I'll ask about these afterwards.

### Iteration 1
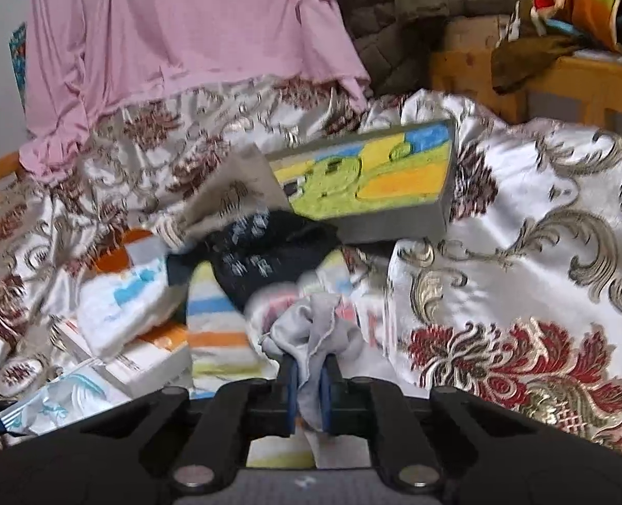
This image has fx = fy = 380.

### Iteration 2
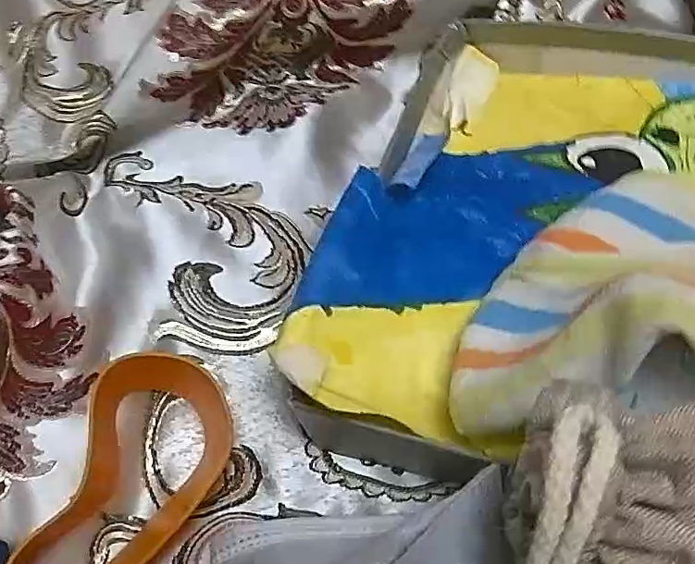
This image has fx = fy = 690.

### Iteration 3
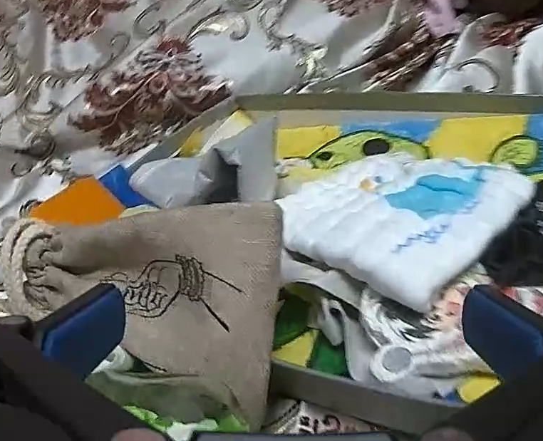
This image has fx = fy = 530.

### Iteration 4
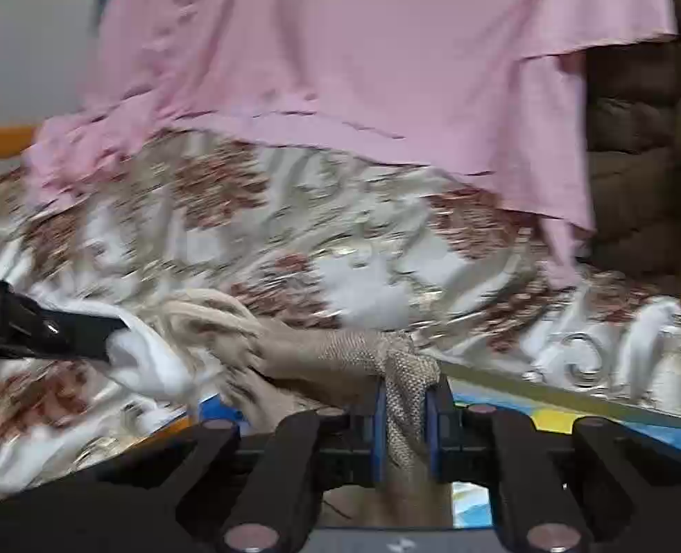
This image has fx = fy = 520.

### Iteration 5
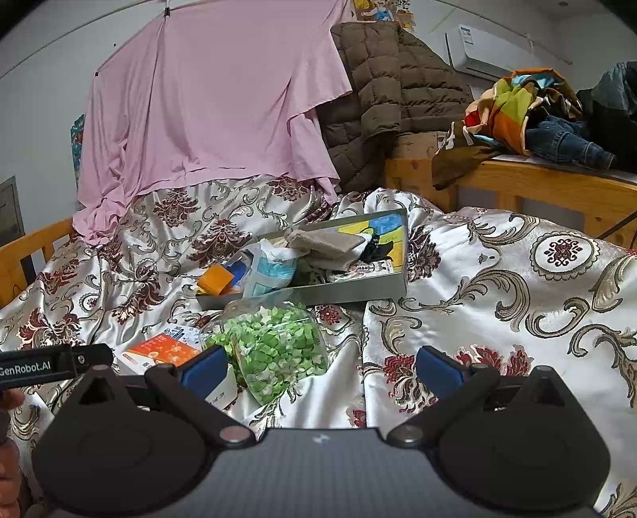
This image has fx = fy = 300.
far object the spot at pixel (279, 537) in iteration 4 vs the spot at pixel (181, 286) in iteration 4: The spot at pixel (181, 286) in iteration 4
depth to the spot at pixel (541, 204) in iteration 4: 64.6 cm
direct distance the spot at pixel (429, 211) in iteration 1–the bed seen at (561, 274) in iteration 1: 12.8 cm
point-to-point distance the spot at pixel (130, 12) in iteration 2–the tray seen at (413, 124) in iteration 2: 19.7 cm
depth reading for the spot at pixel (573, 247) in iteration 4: 63.4 cm
